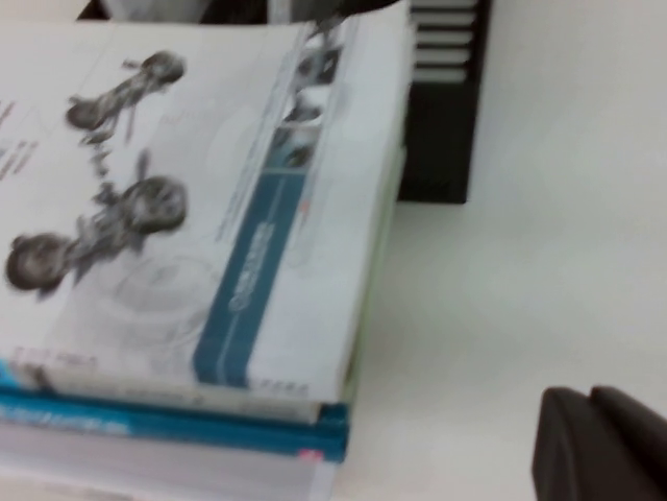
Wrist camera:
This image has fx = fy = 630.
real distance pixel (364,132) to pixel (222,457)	15 centimetres
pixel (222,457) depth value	27 centimetres
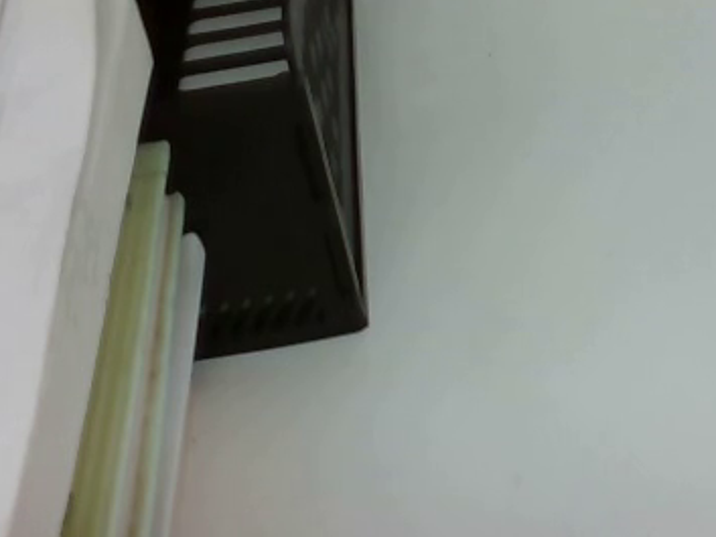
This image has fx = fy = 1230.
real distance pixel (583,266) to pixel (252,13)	24 centimetres
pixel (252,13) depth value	56 centimetres
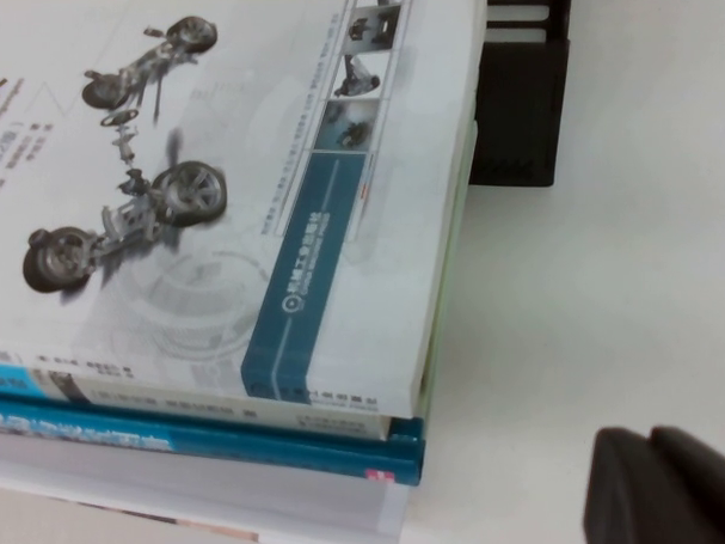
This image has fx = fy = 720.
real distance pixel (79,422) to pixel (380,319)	13 centimetres
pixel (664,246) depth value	37 centimetres
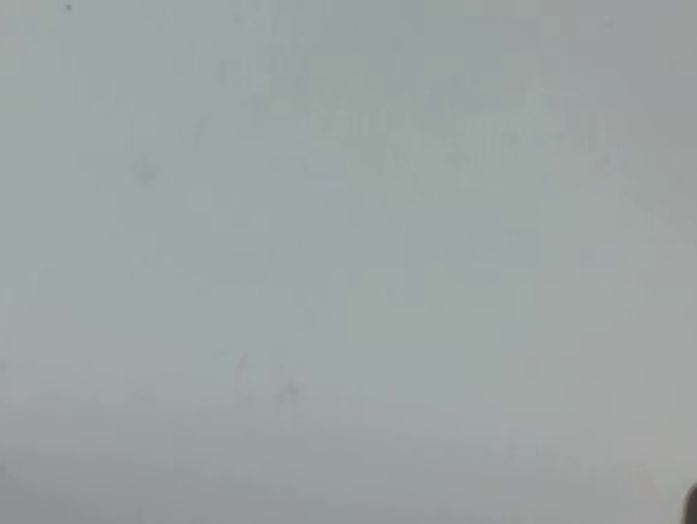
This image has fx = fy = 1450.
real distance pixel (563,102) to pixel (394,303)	12 centimetres
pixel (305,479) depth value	32 centimetres
